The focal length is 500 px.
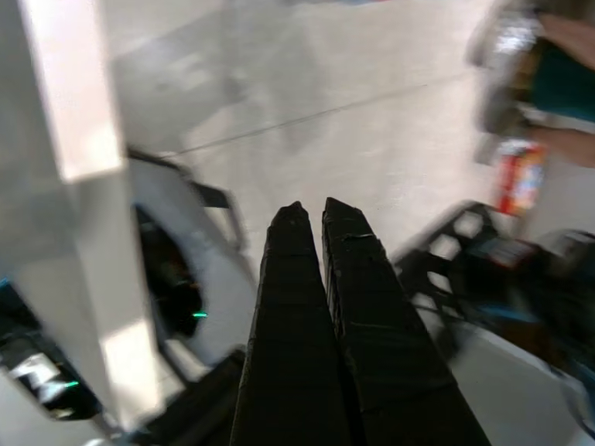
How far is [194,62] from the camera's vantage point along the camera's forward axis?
3.380ft

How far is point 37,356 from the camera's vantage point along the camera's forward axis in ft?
2.539

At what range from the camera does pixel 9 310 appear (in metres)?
0.681

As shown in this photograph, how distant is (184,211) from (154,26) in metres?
0.374

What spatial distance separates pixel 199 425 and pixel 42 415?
0.459 meters

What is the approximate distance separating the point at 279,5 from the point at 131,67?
370 mm

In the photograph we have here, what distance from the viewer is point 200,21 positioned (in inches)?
39.23

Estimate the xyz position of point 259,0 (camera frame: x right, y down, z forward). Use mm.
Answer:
(-83, -467, 1068)

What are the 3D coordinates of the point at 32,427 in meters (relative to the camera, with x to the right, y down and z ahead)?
(-0.427, 0.327, 0.767)

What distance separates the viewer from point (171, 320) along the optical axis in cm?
87.0

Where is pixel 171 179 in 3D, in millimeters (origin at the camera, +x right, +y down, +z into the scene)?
(-205, -69, 801)

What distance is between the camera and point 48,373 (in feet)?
2.610

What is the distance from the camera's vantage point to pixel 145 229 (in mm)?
805

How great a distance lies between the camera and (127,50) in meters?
0.919

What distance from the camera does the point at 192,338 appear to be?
913 mm
